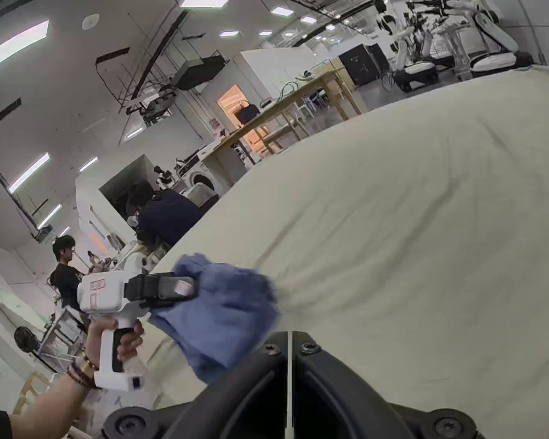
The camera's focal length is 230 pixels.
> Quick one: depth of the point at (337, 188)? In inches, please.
Around 17.7 in.
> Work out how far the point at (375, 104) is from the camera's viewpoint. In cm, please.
Estimated at 337.5 cm.
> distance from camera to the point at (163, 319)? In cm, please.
Looks like 31.4 cm.
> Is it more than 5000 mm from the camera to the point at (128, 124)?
yes
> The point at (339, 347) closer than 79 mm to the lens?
no
